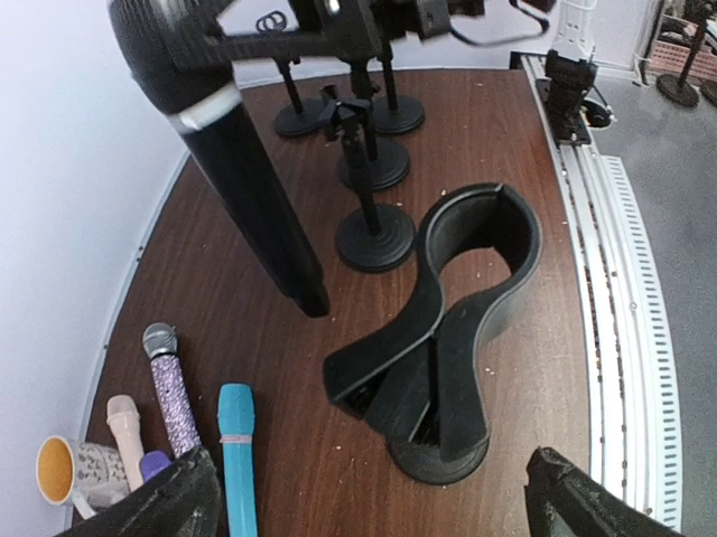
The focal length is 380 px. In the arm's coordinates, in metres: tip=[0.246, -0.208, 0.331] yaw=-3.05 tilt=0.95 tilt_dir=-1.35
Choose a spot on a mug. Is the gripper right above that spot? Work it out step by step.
Mug: at (81, 474)
Where the gripper would land: (424, 472)
Error right in the picture ≈ -0.381 m
Error up in the picture ≈ -0.048 m
Picture right, in the arm's axes = (cos(yaw), sin(yaw)) = (cos(-3.05), sin(-3.05)) = (-0.996, -0.091)
Picture up, in the arm's axes = (-sin(yaw), cos(yaw)) = (0.091, -0.996)
Move = error right × picture right + error up × picture up = -0.381 × (-0.996, -0.091) + (-0.048) × (0.091, -0.996) = (0.375, 0.082) m
New position = tip + move = (0.246, -0.208) + (0.375, 0.082) = (0.621, -0.126) m
Distance to move = √(0.375² + 0.082²) = 0.384 m
Lined up (within 0.02 m)? 0.384 ≥ 0.02, so no
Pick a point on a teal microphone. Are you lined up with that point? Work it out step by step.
Teal microphone: at (235, 396)
Where the gripper would land: (424, 472)
Error right in the picture ≈ -0.212 m
Error up in the picture ≈ 0.080 m
Picture right, in the arm's axes = (cos(yaw), sin(yaw)) = (cos(-3.05), sin(-3.05)) = (-0.996, -0.091)
Picture up, in the arm's axes = (-sin(yaw), cos(yaw)) = (0.091, -0.996)
Move = error right × picture right + error up × picture up = -0.212 × (-0.996, -0.091) + 0.080 × (0.091, -0.996) = (0.218, -0.060) m
New position = tip + move = (0.246, -0.208) + (0.218, -0.060) = (0.464, -0.268) m
Distance to move = √(0.218² + (-0.060)²) = 0.226 m
Lined up (within 0.02 m)? 0.226 ≥ 0.02, so no
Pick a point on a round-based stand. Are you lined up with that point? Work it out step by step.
Round-based stand: at (366, 252)
Where the gripper would land: (424, 472)
Error right in the picture ≈ -0.062 m
Error up in the picture ≈ 0.276 m
Picture right, in the arm's axes = (cos(yaw), sin(yaw)) = (cos(-3.05), sin(-3.05)) = (-0.996, -0.091)
Picture up, in the arm's axes = (-sin(yaw), cos(yaw)) = (0.091, -0.996)
Move = error right × picture right + error up × picture up = -0.062 × (-0.996, -0.091) + 0.276 × (0.091, -0.996) = (0.087, -0.269) m
New position = tip + move = (0.246, -0.208) + (0.087, -0.269) = (0.333, -0.477) m
Distance to move = √(0.087² + (-0.269)²) = 0.283 m
Lined up (within 0.02 m)? 0.283 ≥ 0.02, so no
